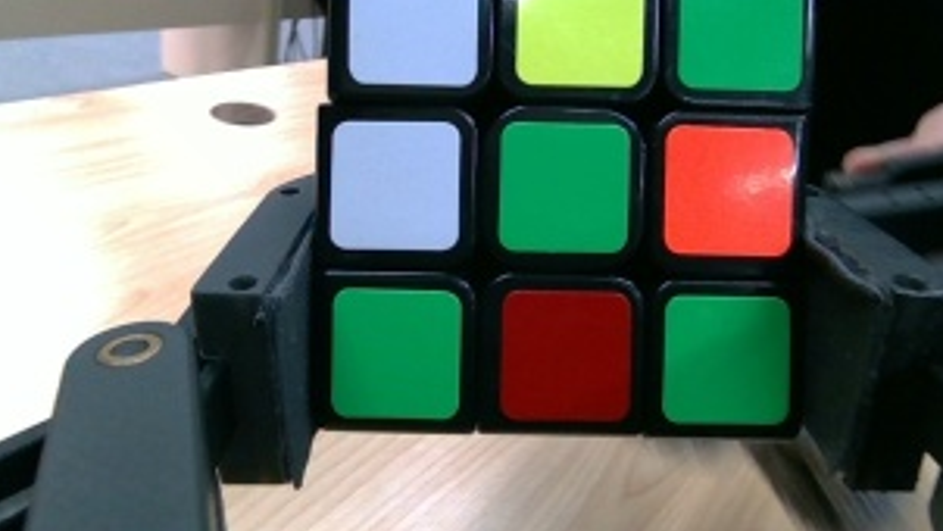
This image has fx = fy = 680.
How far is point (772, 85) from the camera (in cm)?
8.4
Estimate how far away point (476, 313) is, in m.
0.087
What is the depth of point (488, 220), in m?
0.086
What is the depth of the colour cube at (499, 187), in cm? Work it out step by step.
True size: about 6.1 cm
Endpoints: (319, 182), (799, 197)
Size in pixels = sqrt((799 - 319)^2 + (197 - 182)^2) = 480 px
Distance = focal length * true size / size in pixels = 680 * 6.1 / 480 = 8.6 cm
